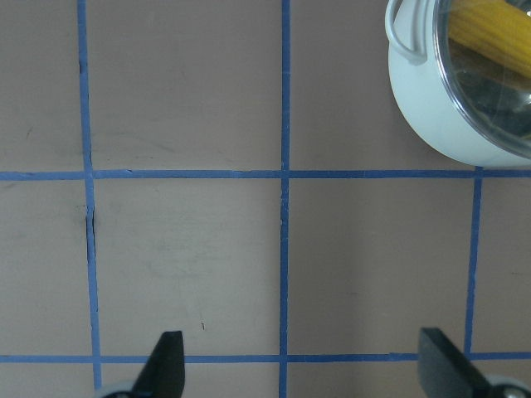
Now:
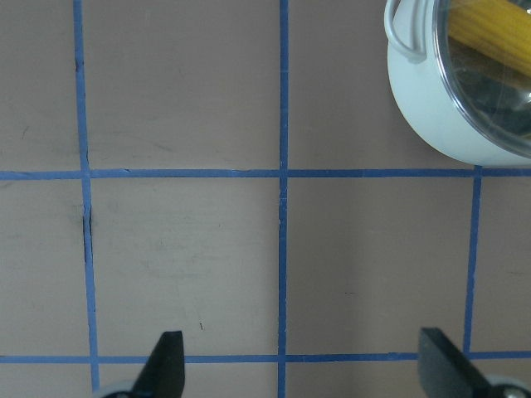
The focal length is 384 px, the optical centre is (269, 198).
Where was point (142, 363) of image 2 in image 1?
[142, 363]
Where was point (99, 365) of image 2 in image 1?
[102, 364]
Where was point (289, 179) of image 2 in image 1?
[290, 180]
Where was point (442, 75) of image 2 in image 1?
[443, 76]
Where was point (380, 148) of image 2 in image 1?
[381, 149]
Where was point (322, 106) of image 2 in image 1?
[323, 107]
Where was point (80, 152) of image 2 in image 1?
[84, 153]
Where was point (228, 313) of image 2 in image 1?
[230, 313]
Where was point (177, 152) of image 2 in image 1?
[180, 153]
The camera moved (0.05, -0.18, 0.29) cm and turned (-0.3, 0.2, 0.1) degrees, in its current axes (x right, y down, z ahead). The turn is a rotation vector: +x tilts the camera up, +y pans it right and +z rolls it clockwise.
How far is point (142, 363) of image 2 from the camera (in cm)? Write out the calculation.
In image 1: (142, 363)
Lens distortion: small
With the camera's turn undone = (142, 363) rotated by (0.3, -0.2, -0.1) degrees = (141, 361)
Parallax in y = 361 - 363 = -2 px, too small to triangulate
Estimated depth: about 49.2 cm
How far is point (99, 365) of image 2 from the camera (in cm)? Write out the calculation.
In image 1: (102, 364)
Lens distortion: small
With the camera's turn undone = (102, 364) rotated by (0.3, -0.2, -0.1) degrees = (101, 362)
Parallax in y = 362 - 365 = -3 px, too small to triangulate
Estimated depth: about 49.1 cm
